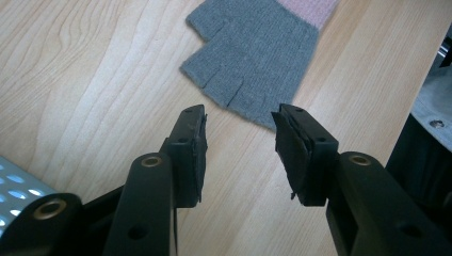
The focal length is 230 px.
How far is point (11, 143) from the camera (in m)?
0.163
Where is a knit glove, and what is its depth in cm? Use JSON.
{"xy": [246, 67], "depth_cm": 18.7}
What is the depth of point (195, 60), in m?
0.186
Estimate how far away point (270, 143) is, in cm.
18.8
